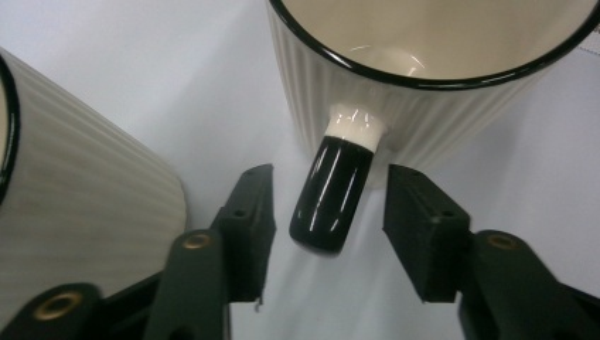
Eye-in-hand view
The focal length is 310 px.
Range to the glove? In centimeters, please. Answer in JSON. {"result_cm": null}
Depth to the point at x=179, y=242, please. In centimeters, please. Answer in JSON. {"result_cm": 6.6}
